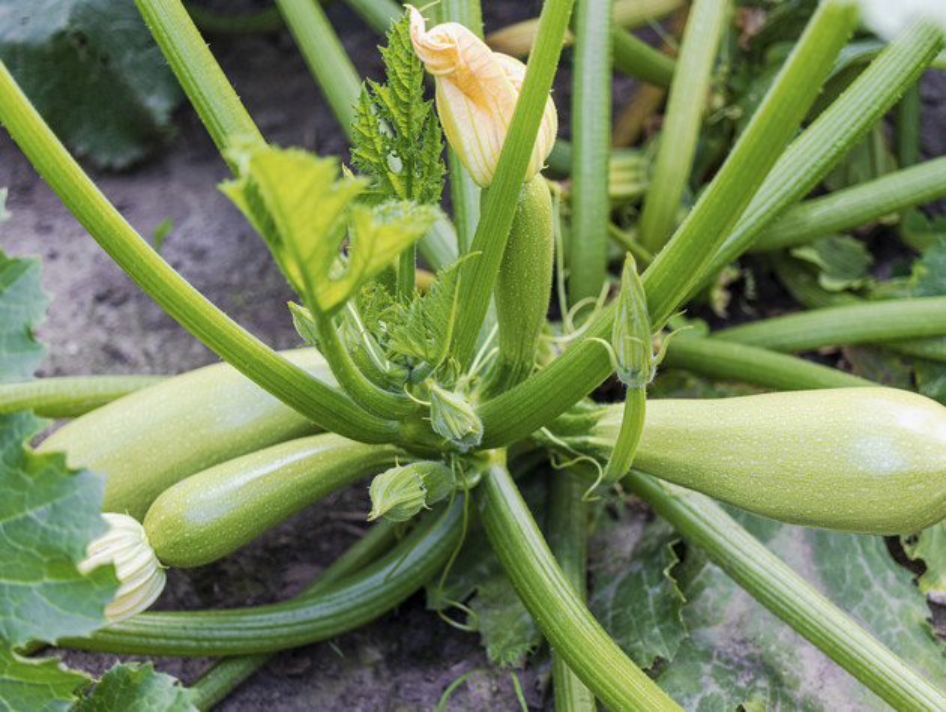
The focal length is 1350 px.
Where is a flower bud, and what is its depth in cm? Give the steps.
Position in the image: (126, 565)
Edge pixels: (113, 514), (138, 612)
Size in pixels = sqrt((138 - 113)**2 + (612 - 514)**2) = 101 px
Actual size ~ 4.5 cm
Depth = focal length * actual size / size in pixels = 1350 * 4.5 / 101 = 60.1 cm
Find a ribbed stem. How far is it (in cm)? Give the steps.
Position in the image: (293, 612)
Edge pixels: (59, 642), (452, 552)
Size in pixels = sqrt((452 - 59)**2 + (642 - 552)**2) = 403 px
Actual size ~ 21.2 cm
Depth = focal length * actual size / size in pixels = 1350 * 21.2 / 403 = 71.0 cm
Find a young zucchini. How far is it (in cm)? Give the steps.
Position in the image: (179, 430)
Edge pixels: (41, 451), (329, 379)
Size in pixels = sqrt((329 - 41)**2 + (451 - 379)**2) = 297 px
Actual size ~ 15.1 cm
Depth = focal length * actual size / size in pixels = 1350 * 15.1 / 297 = 68.6 cm
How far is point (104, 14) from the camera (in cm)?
87.3
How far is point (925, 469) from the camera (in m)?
0.58
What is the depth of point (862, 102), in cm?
66.8
